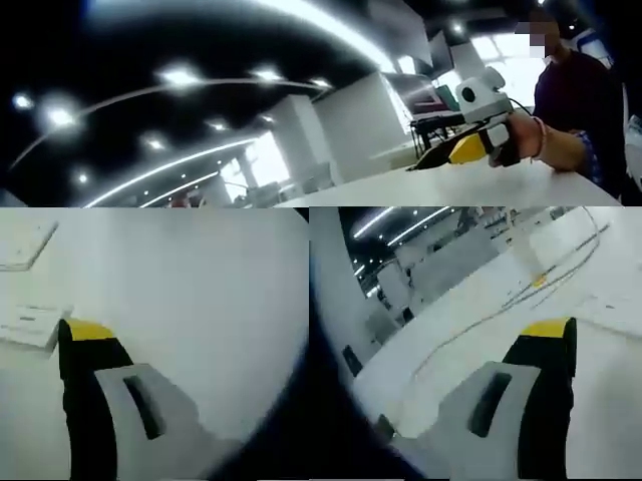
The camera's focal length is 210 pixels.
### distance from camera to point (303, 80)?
339 centimetres

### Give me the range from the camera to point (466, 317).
10 centimetres

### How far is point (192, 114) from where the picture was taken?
276 centimetres

